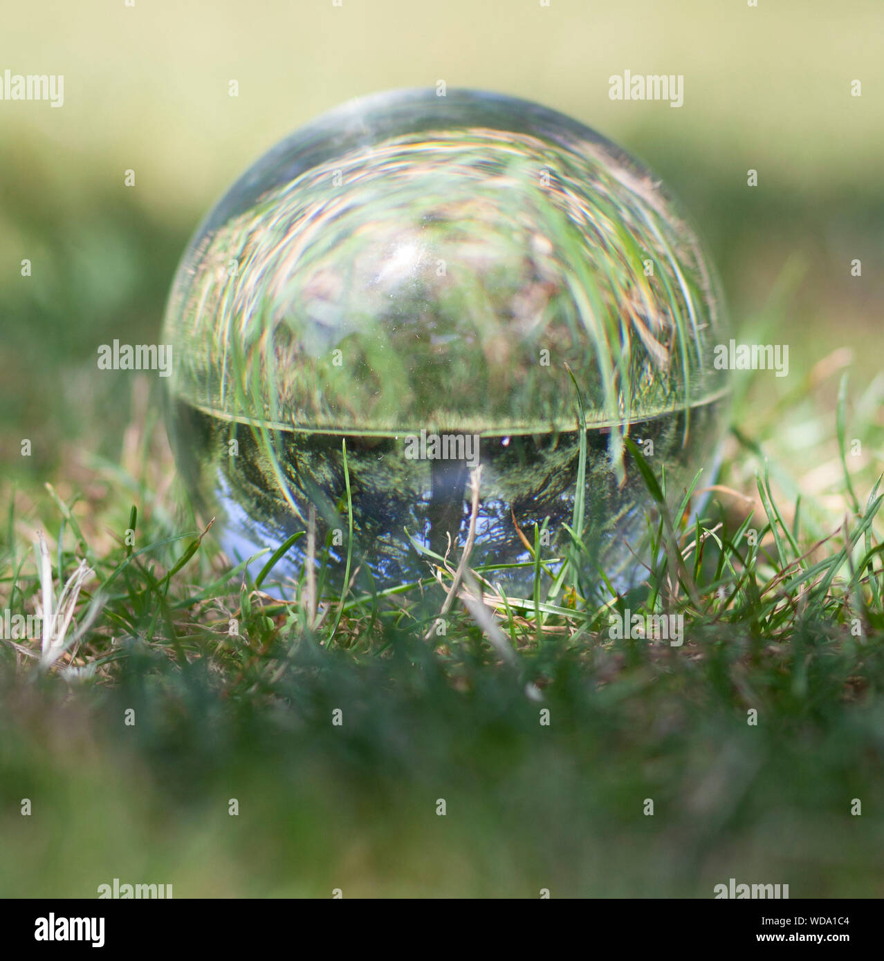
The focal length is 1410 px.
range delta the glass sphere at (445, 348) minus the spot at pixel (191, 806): 0.026 m
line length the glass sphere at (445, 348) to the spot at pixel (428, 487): 0.020 m
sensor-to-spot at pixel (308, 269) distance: 0.199 m
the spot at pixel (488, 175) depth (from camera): 0.202 m
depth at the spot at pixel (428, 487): 0.199 m
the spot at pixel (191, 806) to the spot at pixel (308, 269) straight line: 0.076 m
